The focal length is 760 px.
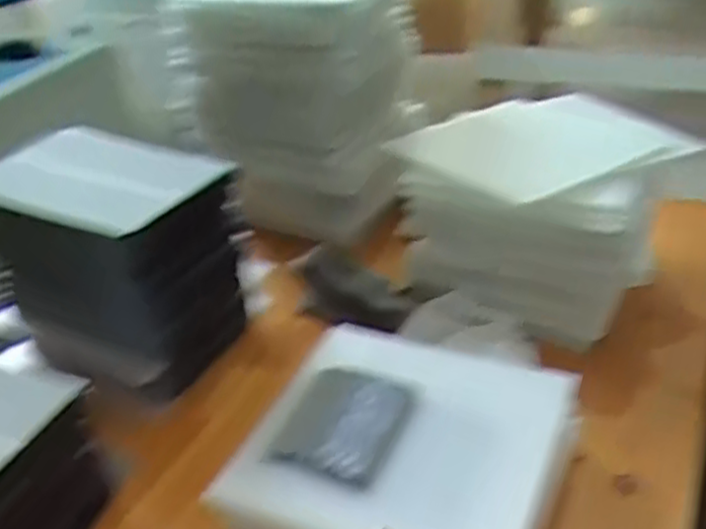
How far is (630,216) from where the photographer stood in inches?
19.74

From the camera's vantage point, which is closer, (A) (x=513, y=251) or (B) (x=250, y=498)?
(B) (x=250, y=498)

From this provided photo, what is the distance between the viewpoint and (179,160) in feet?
1.75

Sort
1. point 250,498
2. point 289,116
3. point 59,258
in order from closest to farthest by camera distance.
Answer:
point 250,498, point 59,258, point 289,116

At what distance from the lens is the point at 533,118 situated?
696mm

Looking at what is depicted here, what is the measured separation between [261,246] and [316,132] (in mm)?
128

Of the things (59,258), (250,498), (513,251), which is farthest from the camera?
(513,251)

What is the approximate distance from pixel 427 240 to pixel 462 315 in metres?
0.07

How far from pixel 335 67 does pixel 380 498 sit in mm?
376

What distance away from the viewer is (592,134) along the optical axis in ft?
2.37

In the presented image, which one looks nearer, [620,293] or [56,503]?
[56,503]

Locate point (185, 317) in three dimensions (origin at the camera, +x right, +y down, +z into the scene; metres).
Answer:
(-0.119, 0.037, 0.532)

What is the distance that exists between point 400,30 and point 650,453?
0.42m

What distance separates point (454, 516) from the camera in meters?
0.43

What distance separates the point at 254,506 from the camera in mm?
403

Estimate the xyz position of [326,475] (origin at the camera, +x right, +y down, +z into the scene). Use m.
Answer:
(-0.015, 0.114, 0.410)

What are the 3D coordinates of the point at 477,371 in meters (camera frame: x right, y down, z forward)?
(0.077, 0.066, 0.470)

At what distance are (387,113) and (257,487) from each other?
0.41 meters

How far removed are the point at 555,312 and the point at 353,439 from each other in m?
0.21

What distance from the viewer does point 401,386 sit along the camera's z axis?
458 millimetres

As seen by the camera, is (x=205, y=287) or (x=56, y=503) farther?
(x=205, y=287)

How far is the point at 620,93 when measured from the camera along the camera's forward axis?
6.045 ft

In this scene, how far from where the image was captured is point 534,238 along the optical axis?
0.54 meters
